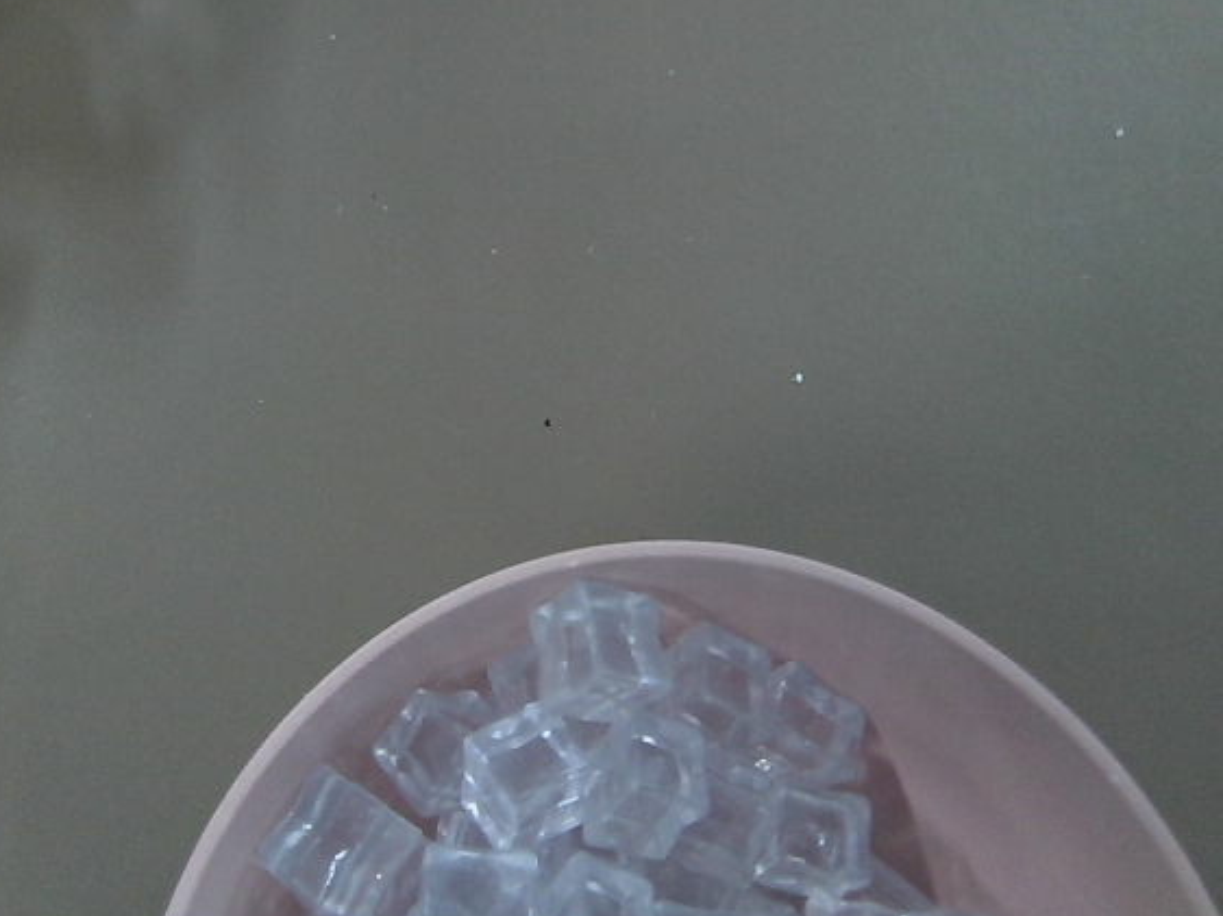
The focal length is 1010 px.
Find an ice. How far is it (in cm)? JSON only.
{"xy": [344, 853], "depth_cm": 21.3}
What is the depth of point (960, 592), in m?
0.297
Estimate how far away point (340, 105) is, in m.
0.361
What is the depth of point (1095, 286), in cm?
33.0
